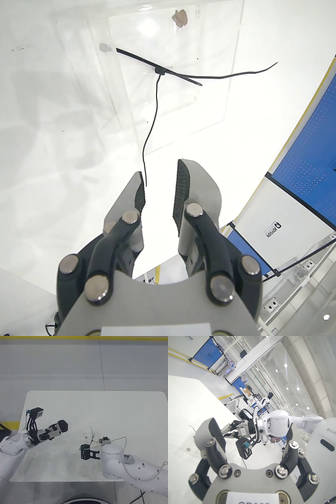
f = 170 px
In camera coordinates, the spot at pixel 37,227 has a depth of 19.2 centimetres.
The photo places the spot at pixel 28,164 at a depth of 14.3 centimetres.
From the look of it, the spot at pixel 281,53 is 21.7 centimetres from the camera.
In terms of distance to the camera, between the spot at pixel 120,267 and the spot at pixel 332,184 the larger belongs to the spot at pixel 332,184.
The actual distance between the spot at pixel 332,184 and the spot at pixel 333,198 is close to 18.6 centimetres.
Between the spot at pixel 243,123 and the spot at pixel 28,164, the distance is 29.0 centimetres.
The distance between the lens and the spot at pixel 333,198 is 172.5 centimetres.
The actual distance between the spot at pixel 37,227 and the spot at pixel 281,53 is close to 37.7 centimetres.
